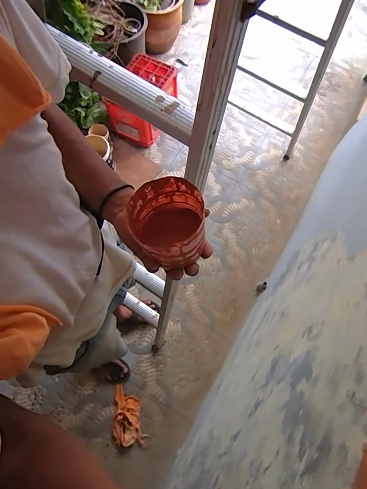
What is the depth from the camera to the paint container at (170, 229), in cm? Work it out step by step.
Edges: (166, 176), (166, 270)
Physical span parallel to the image plane ~ 11.7 cm
Apparent span = 270 - 176 = 94 px
Focal length ~ 290 px
Distance from the camera = focal length * physical span / apparent span = 290 * 11.7 / 94 = 36.1 cm
